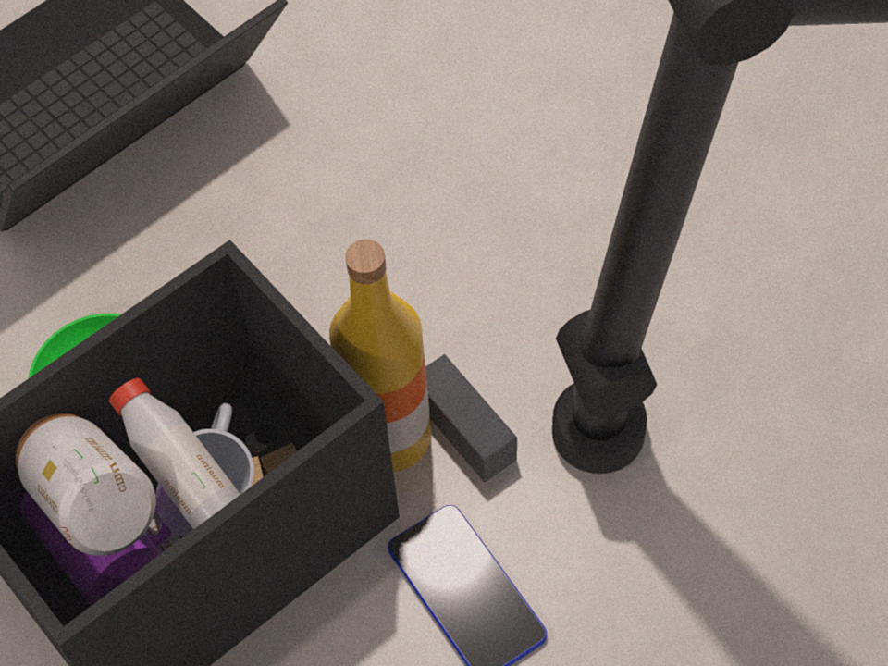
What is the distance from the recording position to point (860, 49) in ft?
5.61

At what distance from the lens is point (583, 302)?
1.57 metres

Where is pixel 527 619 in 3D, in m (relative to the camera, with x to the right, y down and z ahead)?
(0.071, 0.243, 1.403)

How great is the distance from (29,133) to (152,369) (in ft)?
1.34

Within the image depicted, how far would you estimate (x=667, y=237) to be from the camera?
119.2cm

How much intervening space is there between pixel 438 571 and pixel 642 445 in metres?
0.22

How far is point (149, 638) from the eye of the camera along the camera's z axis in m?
1.28

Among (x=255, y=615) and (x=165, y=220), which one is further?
(x=165, y=220)

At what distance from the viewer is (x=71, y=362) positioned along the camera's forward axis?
1.30 meters

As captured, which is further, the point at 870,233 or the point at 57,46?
the point at 57,46

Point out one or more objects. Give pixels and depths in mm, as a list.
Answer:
- jar (85, 484): 1211 mm

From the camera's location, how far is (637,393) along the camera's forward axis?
4.497 feet

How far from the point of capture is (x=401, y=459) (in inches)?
57.74

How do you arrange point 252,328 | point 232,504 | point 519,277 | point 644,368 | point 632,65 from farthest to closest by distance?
point 632,65 → point 519,277 → point 252,328 → point 644,368 → point 232,504

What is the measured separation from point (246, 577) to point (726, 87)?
0.56 m

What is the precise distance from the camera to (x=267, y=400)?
1523 mm

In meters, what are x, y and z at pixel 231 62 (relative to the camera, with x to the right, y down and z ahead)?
(-0.212, -0.270, 1.647)

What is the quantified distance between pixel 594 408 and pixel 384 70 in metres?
0.52
